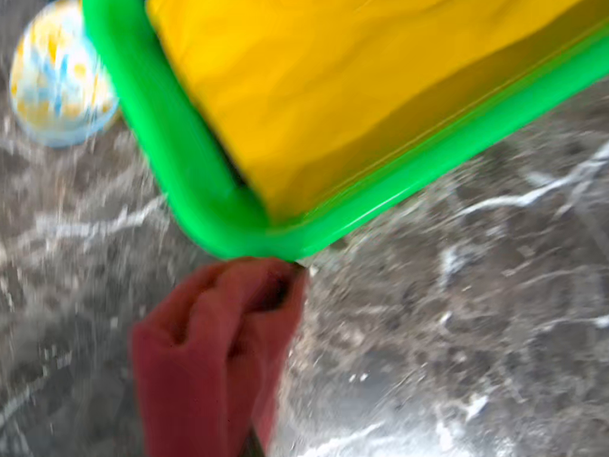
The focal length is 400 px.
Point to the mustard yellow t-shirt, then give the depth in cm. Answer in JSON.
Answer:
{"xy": [379, 42], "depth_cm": 29.9}

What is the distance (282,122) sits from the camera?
297mm

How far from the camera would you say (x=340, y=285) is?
33.0cm

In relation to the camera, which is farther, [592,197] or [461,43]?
[592,197]

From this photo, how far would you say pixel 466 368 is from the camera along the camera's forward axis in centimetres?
32.4

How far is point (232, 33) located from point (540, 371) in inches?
12.10

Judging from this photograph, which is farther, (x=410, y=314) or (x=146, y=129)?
(x=410, y=314)

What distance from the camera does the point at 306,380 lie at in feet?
1.070

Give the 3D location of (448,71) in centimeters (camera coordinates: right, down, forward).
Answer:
(9.1, -9.8, 29.0)

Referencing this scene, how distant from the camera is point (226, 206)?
268mm

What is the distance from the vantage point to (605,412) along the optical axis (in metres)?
0.321

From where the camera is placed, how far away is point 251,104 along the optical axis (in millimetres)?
298

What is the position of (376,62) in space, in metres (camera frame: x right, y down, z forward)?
(0.048, -0.110, 0.298)

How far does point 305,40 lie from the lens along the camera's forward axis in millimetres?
302

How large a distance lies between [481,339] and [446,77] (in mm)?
169

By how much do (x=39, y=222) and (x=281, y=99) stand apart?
0.255 m

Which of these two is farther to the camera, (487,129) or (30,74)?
(30,74)

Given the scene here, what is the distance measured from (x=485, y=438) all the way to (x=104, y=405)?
0.288 m
